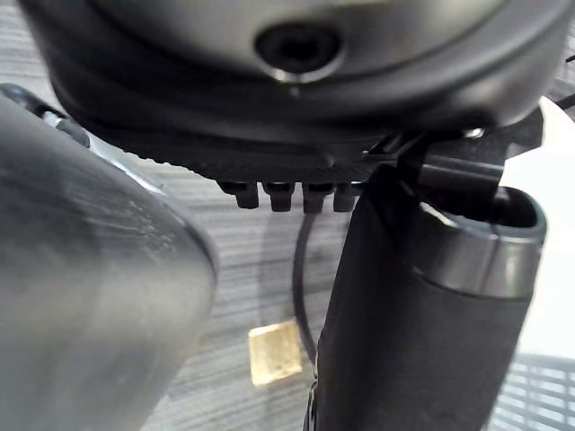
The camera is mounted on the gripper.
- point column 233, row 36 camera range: 4.2 cm.
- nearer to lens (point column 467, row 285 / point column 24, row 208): Point column 467, row 285.
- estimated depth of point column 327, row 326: 7.6 cm.
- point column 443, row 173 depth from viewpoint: 5.2 cm.
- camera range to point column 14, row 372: 12.2 cm.
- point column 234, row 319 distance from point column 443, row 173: 63.5 cm.
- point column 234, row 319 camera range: 62.2 cm.
